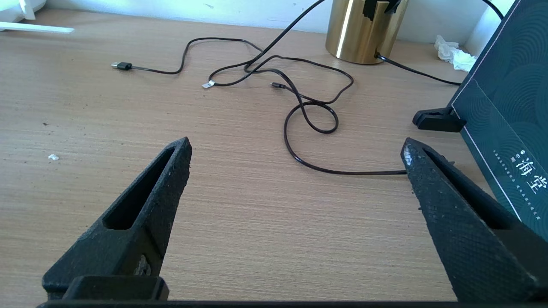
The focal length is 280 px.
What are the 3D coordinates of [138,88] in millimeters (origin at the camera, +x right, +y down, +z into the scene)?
(-202, -98, 403)

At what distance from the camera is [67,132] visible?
1.103 ft

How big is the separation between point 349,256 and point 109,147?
11.50 inches

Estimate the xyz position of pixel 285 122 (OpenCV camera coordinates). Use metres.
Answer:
(0.014, -0.043, 0.366)

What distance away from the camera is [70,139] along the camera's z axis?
32.8 cm

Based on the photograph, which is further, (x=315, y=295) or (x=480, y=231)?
(x=315, y=295)

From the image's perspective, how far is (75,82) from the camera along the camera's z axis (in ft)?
1.321

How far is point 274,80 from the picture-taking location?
0.440 metres

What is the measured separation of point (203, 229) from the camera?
10.28 inches

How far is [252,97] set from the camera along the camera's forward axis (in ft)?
1.333

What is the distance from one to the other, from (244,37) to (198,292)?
1.518 ft

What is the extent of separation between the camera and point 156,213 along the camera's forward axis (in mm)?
82

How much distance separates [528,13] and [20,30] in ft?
2.489

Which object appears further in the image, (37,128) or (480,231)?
(37,128)

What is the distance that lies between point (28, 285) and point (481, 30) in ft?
2.475

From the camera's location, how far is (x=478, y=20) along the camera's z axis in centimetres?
53.6

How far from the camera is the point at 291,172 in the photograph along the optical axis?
1.037ft

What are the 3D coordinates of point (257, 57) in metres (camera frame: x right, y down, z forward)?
(-0.030, -0.167, 0.469)

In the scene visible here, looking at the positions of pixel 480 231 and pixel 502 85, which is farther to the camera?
pixel 502 85

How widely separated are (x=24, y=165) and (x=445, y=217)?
15.41 inches

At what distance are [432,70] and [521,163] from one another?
265 millimetres

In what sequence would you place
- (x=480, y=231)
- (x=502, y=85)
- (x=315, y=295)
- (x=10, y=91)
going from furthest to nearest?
(x=10, y=91) > (x=502, y=85) > (x=315, y=295) > (x=480, y=231)

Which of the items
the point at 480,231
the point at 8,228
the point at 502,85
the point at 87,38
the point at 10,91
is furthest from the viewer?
the point at 87,38
